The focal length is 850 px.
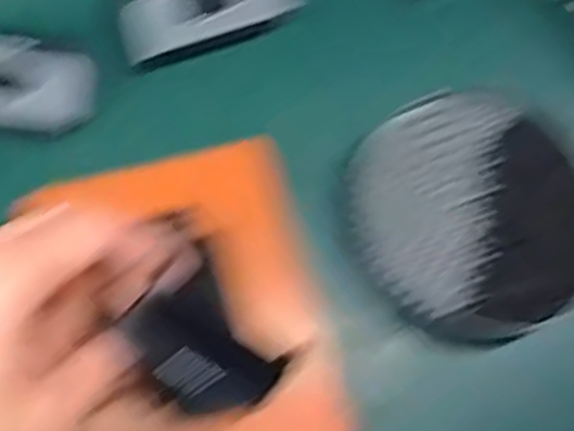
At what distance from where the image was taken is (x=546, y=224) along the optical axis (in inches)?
16.48

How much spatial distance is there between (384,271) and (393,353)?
3.7cm

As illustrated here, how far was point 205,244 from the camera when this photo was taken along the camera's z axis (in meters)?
0.37

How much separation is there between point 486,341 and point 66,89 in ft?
0.71

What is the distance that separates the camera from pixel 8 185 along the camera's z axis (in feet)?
1.36

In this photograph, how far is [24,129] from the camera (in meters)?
0.37

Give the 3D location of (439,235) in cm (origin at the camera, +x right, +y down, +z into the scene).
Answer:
(6.9, 0.9, 41.2)

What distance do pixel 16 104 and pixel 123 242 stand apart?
0.408 feet

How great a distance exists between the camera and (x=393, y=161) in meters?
0.42

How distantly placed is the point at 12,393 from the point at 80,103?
17.3cm

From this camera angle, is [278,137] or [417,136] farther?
[278,137]

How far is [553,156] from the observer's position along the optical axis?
0.42 meters

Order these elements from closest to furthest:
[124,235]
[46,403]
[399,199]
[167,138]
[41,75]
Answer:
[46,403] < [124,235] < [41,75] < [399,199] < [167,138]

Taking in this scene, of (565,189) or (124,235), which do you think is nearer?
(124,235)

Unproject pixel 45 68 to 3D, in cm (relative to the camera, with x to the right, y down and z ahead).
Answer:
(-10.9, -6.7, 37.5)

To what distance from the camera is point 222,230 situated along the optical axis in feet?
1.22

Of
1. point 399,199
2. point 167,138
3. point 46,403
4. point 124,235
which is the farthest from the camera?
point 167,138

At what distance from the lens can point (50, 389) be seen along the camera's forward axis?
24.9cm

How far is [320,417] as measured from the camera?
0.35 m

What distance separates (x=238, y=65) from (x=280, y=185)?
10.6 cm

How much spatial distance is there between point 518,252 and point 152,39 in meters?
0.20

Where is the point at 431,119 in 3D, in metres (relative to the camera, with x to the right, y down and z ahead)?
(0.067, -0.045, 0.422)
